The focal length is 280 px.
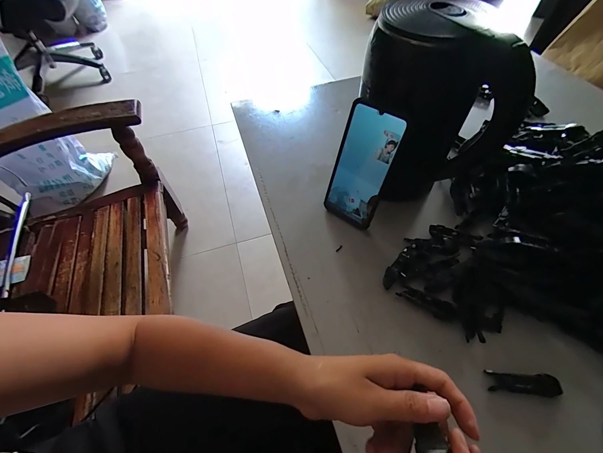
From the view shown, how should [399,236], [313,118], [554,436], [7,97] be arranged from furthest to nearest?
[7,97]
[313,118]
[399,236]
[554,436]

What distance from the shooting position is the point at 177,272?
3.544 feet

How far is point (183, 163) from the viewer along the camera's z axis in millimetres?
1515

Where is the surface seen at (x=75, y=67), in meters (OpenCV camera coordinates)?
(-1.693, -1.192, 2.123)

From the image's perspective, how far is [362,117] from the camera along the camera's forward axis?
1.150 ft

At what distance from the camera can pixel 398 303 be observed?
35.9cm

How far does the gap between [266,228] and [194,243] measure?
11.22 inches

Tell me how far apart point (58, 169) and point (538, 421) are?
5.158 feet

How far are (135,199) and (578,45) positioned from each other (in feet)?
6.081

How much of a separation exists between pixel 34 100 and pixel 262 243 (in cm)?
104.1

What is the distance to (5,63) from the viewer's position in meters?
1.021

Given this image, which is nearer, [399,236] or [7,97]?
[399,236]

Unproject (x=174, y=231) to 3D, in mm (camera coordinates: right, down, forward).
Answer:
(-509, 20, 1139)

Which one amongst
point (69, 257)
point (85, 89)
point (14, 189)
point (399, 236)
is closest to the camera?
point (399, 236)

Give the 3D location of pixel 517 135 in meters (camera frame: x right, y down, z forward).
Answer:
(0.362, -0.153, 0.475)

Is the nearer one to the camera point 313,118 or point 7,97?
point 313,118

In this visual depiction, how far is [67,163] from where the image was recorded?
1159mm

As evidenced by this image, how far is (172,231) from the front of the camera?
3.728 feet

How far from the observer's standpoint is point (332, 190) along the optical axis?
16.79 inches

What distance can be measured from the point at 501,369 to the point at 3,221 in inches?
48.31

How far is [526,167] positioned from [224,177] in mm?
1133

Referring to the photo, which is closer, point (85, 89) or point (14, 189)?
point (14, 189)

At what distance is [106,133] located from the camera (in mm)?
1445
